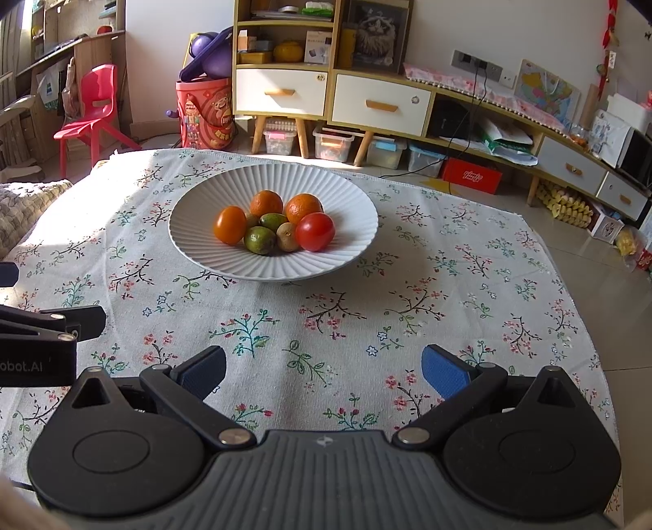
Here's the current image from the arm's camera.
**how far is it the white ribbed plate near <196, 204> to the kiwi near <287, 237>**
0.118 meters

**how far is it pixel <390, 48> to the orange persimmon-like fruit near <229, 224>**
1.266 meters

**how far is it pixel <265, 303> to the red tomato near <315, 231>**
0.077 meters

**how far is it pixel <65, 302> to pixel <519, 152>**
1.462 meters

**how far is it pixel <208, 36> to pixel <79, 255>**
1.172 meters

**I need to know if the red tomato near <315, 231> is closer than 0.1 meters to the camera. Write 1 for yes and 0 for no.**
0

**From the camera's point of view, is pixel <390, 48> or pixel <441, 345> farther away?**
pixel <390, 48>

